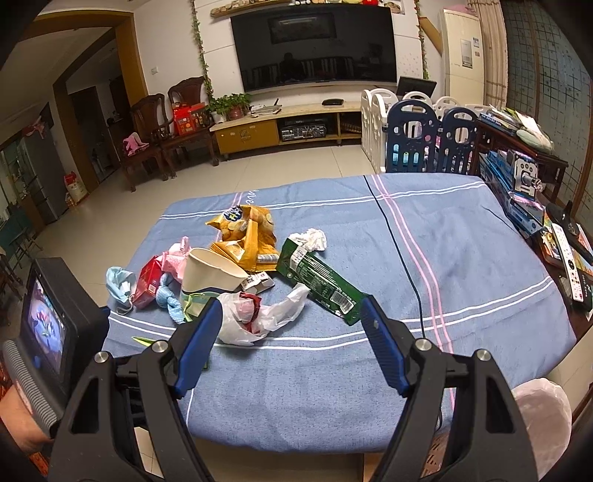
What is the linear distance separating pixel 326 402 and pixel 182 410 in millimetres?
175

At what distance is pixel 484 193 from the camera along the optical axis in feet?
1.35

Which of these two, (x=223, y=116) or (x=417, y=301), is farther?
(x=223, y=116)

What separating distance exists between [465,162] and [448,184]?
45.89 inches

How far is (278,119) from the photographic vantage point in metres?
1.97

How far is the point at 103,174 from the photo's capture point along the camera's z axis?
3173 millimetres

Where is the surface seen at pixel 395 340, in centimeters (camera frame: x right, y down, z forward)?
(4.1, 4.0, 7.9)

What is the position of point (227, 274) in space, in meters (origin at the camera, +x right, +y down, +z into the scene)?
(-0.087, 0.043, 0.288)

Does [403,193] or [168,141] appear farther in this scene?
[168,141]

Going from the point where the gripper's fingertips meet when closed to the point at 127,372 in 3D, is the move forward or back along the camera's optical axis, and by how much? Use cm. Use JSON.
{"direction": "back", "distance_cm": 7.1}

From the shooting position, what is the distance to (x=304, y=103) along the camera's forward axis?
2190 millimetres

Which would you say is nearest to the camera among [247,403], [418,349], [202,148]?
[418,349]

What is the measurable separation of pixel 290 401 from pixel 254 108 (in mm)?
2526

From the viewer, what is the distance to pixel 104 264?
4.069ft

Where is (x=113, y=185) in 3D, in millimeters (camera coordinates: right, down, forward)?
(-2862, -878, 2696)

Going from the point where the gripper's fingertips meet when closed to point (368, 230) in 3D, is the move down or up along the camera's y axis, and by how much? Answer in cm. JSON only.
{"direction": "up", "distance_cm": 5.6}

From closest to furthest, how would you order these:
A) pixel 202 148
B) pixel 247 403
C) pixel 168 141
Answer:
1. pixel 247 403
2. pixel 168 141
3. pixel 202 148

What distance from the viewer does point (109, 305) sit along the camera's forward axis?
33.5 cm

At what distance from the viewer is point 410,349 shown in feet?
0.24

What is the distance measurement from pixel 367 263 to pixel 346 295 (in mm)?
89

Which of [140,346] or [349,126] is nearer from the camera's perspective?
[140,346]

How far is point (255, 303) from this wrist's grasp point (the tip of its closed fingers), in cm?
14.0

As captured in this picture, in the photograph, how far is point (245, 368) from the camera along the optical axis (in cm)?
24.2

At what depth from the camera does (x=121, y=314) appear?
1.038 ft

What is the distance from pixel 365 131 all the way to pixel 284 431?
2.06 meters

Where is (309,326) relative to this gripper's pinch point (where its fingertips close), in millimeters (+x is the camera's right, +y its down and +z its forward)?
(18, 73, 151)

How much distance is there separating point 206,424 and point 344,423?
0.507ft
